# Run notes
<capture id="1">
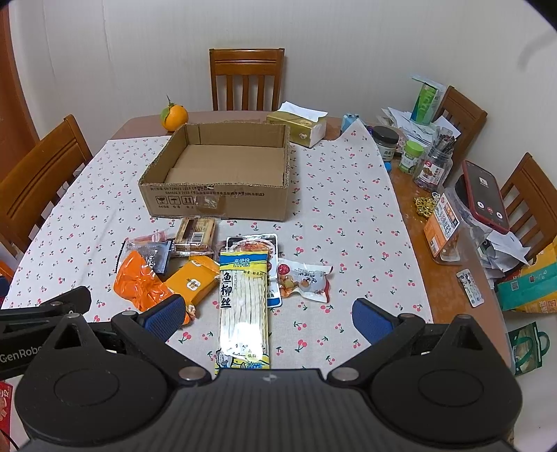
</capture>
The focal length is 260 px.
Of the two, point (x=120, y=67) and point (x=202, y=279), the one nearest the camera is point (x=202, y=279).
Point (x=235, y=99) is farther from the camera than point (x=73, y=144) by seventy-two centimetres.
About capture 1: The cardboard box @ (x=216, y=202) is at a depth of forty-two centimetres.
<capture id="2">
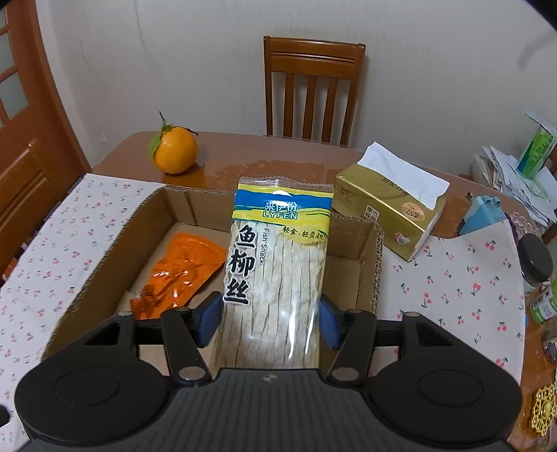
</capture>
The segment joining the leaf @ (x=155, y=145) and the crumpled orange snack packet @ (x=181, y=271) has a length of twenty-four centimetres.
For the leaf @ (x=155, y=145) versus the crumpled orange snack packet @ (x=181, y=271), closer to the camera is the crumpled orange snack packet.
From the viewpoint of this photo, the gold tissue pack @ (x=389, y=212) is twenty-seven centimetres away.
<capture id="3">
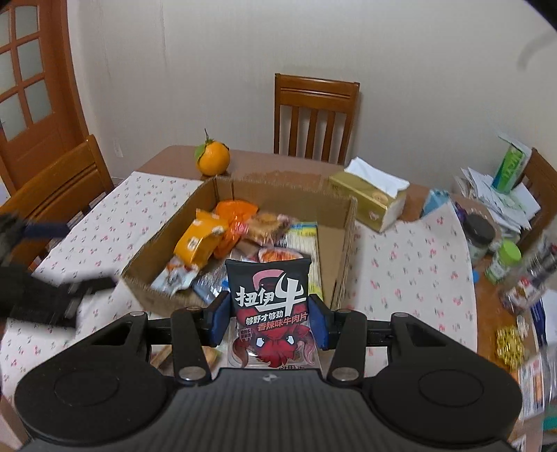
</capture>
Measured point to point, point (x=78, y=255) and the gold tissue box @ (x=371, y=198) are fifty-six centimetres apart.
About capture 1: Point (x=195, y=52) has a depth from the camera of one hundred ten centimetres.
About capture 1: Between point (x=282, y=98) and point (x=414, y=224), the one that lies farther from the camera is point (x=282, y=98).
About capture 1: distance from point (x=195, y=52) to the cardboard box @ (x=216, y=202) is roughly one hundred twenty-one centimetres
